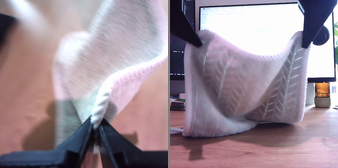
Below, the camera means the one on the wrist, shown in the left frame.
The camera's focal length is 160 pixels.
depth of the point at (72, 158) Roughly 6.1 cm.
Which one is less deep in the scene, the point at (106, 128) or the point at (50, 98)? The point at (106, 128).
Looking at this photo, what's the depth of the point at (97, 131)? Roughly 11.3 cm.
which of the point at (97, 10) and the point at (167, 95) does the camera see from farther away The point at (97, 10).
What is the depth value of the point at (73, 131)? Roughly 29.4 cm.
